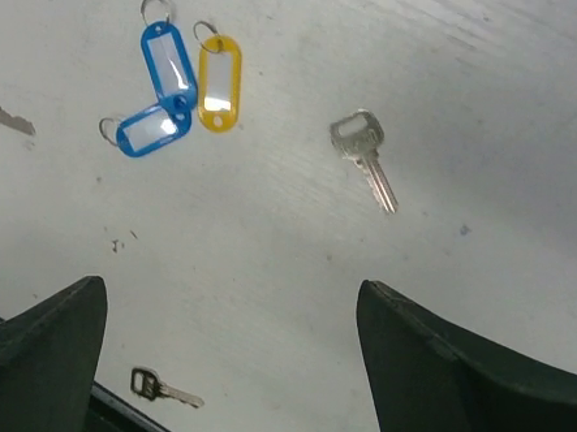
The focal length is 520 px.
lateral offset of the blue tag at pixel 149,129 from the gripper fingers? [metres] Left 0.048 m.
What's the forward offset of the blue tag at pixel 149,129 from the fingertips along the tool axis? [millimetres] 143 mm.
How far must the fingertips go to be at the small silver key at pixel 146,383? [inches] 8.8 in.
